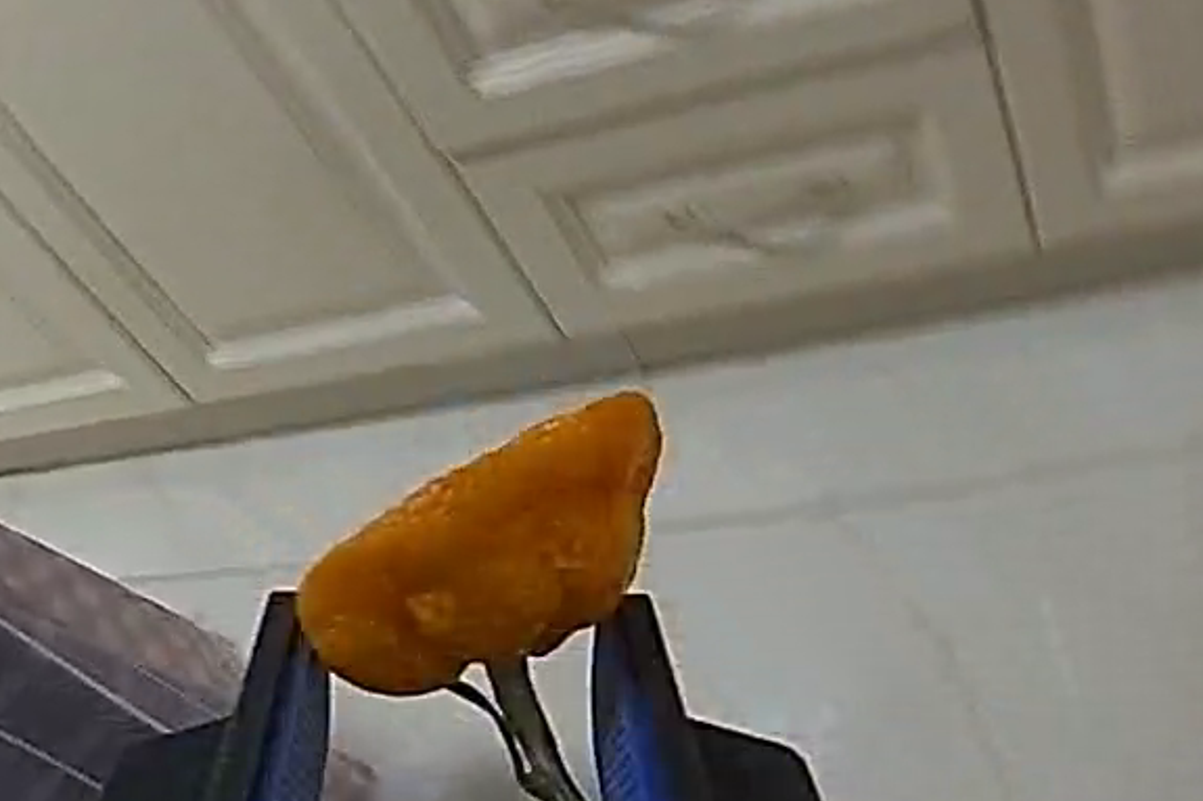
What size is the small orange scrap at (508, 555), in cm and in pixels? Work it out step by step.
Actual size ≈ 3.5 cm
Opposite edges: (318, 655), (652, 480)
Size in the image = √((652 - 318)² + (655 - 480)²) = 377 px
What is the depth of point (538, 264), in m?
1.05
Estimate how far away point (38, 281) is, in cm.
119.3
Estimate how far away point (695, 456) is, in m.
1.08
